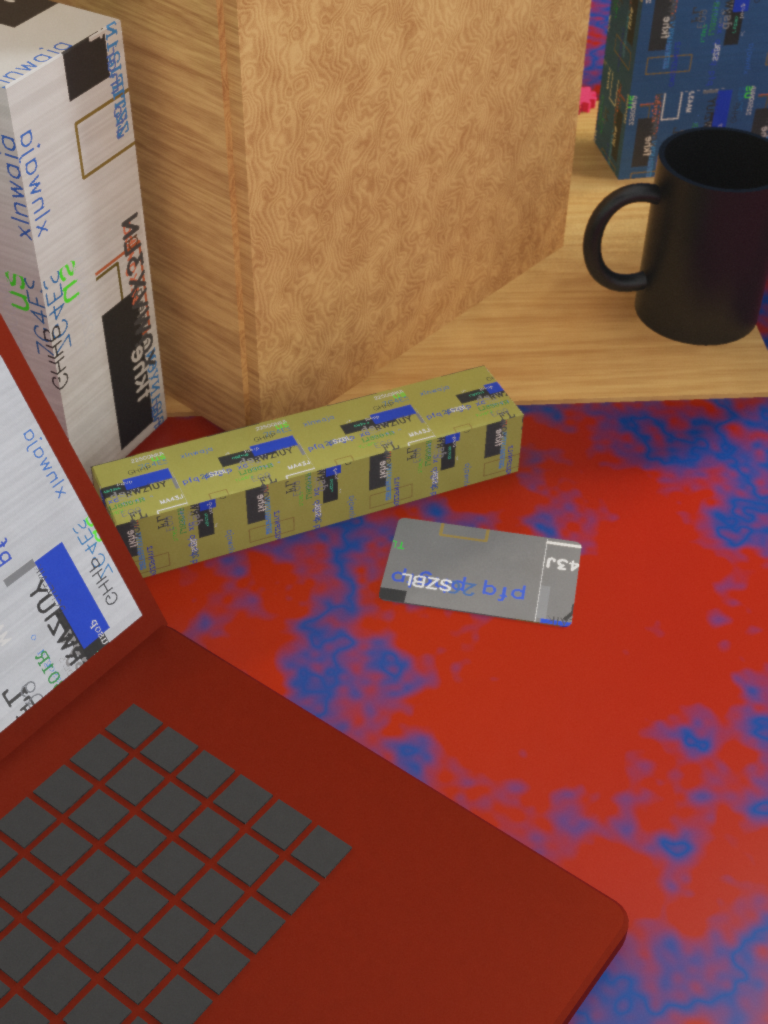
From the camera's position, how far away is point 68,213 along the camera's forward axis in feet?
1.930

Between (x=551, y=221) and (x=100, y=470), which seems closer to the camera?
(x=100, y=470)

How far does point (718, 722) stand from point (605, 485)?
0.149m

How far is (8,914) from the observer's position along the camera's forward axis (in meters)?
0.498

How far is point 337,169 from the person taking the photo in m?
0.644

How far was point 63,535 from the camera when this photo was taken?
1.858ft

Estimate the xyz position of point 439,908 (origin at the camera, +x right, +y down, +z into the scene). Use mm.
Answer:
(20, 141, 503)

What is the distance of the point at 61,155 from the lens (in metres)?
0.571

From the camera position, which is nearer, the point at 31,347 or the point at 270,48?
the point at 270,48

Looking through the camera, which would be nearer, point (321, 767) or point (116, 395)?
point (321, 767)

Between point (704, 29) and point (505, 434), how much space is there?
1.067 ft

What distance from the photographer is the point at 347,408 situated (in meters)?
0.670

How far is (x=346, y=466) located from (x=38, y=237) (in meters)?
0.167

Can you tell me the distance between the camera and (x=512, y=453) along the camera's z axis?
2.243ft

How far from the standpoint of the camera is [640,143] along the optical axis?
88.1cm

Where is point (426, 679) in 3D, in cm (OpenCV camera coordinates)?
(1.8, 7.0, 59.6)

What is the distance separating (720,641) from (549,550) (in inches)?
3.48
